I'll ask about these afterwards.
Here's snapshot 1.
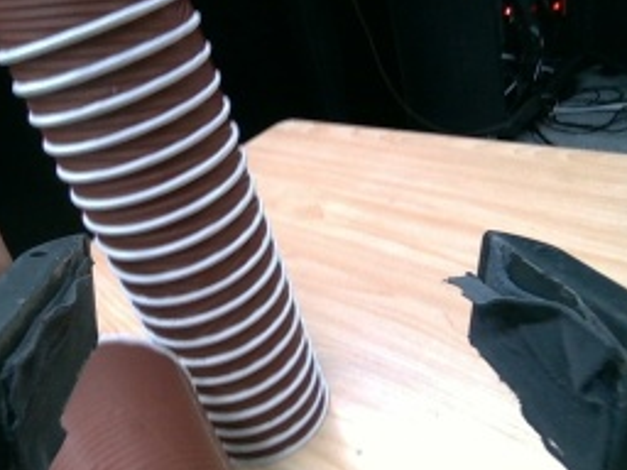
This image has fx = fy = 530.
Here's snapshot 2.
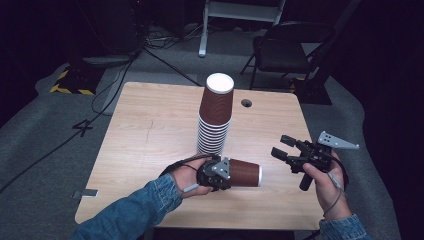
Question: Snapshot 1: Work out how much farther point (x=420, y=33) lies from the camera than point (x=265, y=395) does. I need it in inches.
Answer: 53.3 inches

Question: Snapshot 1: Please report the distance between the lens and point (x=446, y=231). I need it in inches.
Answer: 18.5 inches

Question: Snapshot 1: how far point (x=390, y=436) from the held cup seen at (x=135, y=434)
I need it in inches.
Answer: 6.9 inches

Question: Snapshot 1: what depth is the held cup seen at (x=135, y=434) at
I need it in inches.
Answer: 7.5 inches

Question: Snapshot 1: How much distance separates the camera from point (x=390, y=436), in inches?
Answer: 12.6 inches

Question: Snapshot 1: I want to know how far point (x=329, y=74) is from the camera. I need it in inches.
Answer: 66.1 inches

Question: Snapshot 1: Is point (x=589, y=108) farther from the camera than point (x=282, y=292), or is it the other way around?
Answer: point (x=589, y=108)

